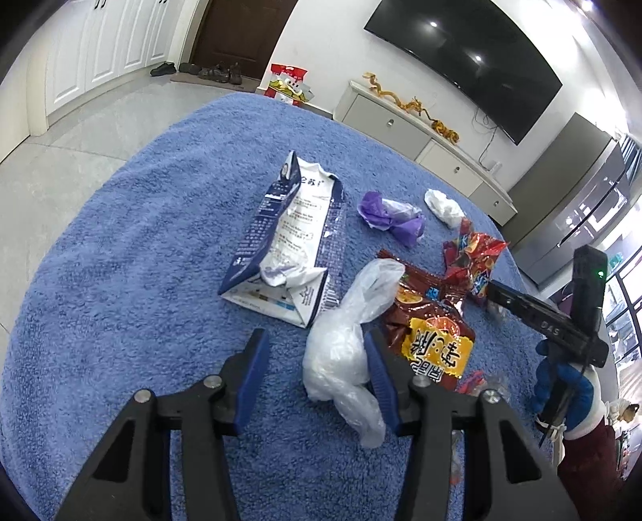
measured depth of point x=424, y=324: 13.8 centimeters
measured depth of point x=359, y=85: 125.2 centimeters
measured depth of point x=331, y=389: 10.4 centimeters
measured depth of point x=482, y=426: 5.2 centimeters
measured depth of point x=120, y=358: 8.7 centimeters
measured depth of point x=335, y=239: 16.7 centimeters
